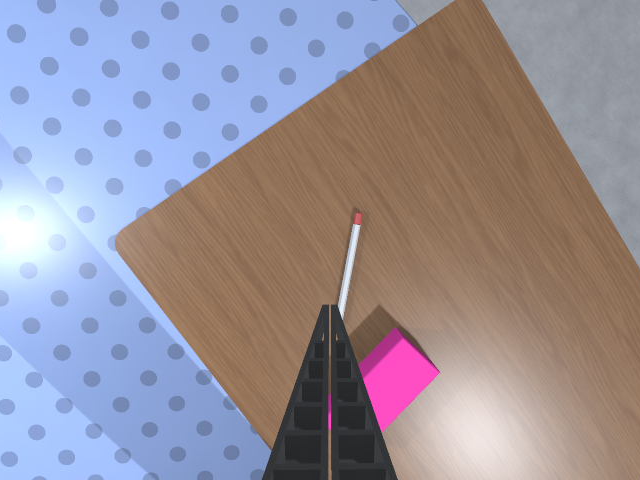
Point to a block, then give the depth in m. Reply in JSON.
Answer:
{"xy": [394, 376], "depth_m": 0.434}

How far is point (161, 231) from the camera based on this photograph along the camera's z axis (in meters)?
0.446

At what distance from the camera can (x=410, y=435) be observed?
479mm

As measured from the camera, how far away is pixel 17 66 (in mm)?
426

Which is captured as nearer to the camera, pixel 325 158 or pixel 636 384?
pixel 325 158

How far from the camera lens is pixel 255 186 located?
445mm

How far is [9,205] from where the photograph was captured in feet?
1.438

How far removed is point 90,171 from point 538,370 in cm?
49.6

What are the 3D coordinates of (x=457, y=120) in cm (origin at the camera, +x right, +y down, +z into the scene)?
(13.7, -11.9, 44.6)

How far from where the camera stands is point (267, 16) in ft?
1.409

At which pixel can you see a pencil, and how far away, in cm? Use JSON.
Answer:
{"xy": [349, 262], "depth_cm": 45.0}

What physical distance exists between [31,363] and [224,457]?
0.210 metres

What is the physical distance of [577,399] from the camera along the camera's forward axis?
0.483 meters

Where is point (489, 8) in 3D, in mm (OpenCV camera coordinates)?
(482, -658, 1272)

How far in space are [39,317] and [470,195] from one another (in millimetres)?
439

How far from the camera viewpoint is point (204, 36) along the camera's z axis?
0.429 metres
